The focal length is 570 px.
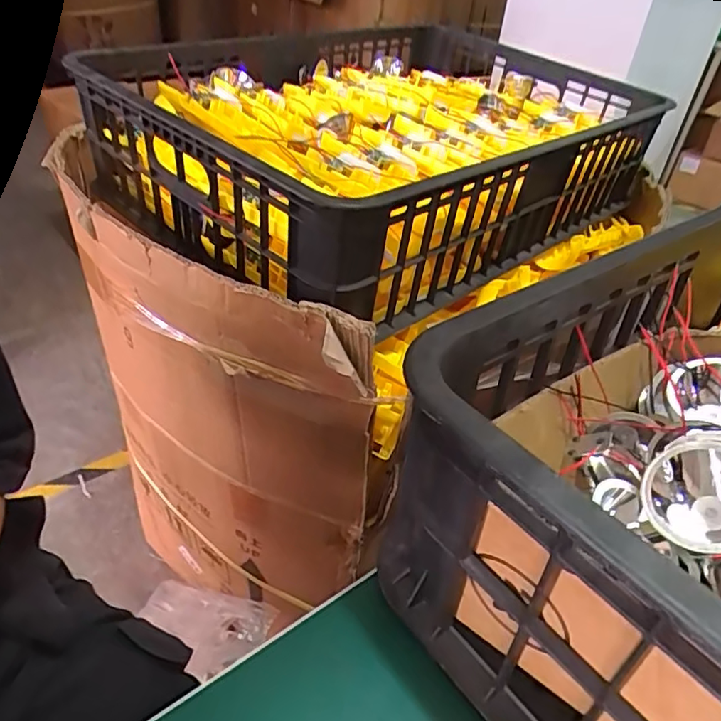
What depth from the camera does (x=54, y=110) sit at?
4.498 ft

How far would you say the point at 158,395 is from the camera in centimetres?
59.2

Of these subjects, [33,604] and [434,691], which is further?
[33,604]

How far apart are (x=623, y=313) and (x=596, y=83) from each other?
429 mm

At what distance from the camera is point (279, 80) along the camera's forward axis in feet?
2.142

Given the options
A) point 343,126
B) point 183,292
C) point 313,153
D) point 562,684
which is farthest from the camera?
point 343,126

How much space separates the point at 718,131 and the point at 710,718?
92.98 inches

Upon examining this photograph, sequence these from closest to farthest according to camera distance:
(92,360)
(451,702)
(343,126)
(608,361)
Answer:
1. (451,702)
2. (608,361)
3. (343,126)
4. (92,360)

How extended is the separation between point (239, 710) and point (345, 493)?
0.967 feet

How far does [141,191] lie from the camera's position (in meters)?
0.547

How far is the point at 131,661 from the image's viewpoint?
1.305ft

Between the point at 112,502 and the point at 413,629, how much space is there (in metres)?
1.024

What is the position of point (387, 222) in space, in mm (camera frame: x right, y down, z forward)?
(19, -97, 398)

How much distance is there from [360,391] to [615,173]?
446mm

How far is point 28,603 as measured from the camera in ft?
1.201

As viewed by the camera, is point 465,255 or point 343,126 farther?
point 343,126

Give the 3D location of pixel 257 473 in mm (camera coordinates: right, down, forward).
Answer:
(-103, 113, 565)

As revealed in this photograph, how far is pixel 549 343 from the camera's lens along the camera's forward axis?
279 millimetres

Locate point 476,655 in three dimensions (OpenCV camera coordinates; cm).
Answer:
(5.1, 13.2, 25.3)

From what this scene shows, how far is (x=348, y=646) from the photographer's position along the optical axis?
0.262 m

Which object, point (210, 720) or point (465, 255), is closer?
point (210, 720)

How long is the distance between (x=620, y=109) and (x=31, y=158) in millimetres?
1756

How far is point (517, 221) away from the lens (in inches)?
21.79
